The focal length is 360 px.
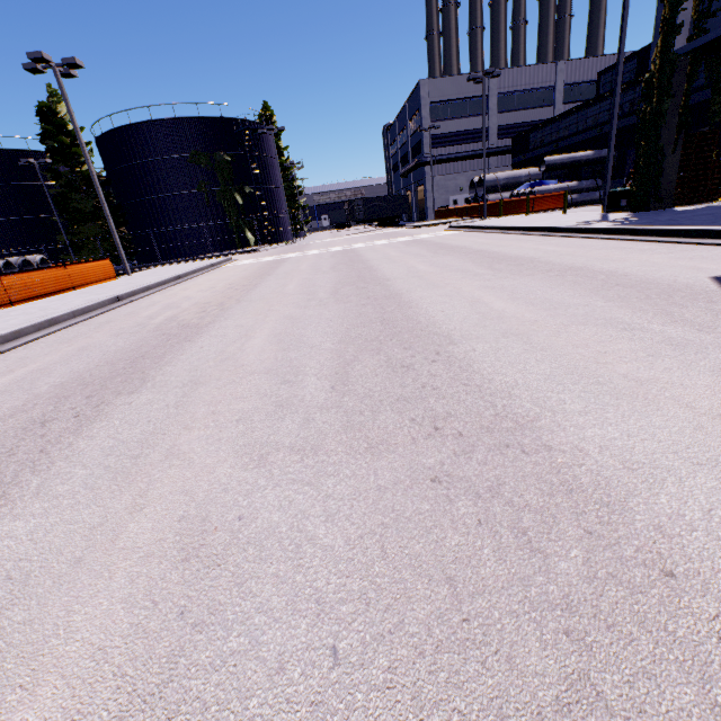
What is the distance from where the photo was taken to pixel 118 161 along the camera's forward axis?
34938 mm

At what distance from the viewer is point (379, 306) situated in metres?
6.46

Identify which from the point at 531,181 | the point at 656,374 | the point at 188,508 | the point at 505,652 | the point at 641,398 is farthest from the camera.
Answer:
the point at 531,181

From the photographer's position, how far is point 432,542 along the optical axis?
1.75 m

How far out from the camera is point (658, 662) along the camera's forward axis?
1199mm

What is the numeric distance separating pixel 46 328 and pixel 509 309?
403 inches

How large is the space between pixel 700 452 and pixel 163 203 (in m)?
42.6

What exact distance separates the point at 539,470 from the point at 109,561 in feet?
7.92

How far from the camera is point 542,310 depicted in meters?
4.98

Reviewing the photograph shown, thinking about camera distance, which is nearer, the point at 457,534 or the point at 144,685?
the point at 144,685

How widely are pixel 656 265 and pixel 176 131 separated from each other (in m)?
40.1

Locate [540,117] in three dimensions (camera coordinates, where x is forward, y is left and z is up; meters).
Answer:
(43.38, -21.62, 29.21)

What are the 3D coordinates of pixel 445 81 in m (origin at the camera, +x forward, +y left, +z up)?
(41.31, -9.75, 31.95)

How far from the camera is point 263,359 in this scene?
461 centimetres

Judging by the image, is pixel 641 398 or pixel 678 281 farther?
pixel 678 281

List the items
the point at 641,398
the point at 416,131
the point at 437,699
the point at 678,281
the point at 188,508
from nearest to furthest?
the point at 437,699 → the point at 188,508 → the point at 641,398 → the point at 678,281 → the point at 416,131

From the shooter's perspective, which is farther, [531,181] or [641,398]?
[531,181]

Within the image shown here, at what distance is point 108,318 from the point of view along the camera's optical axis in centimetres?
927

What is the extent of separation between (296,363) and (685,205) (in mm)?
20539

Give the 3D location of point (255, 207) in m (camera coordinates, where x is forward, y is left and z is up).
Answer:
(38.59, 11.28, 16.34)

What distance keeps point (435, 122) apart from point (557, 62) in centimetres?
1499

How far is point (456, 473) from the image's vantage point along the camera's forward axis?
2174 mm

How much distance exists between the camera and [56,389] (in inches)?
181
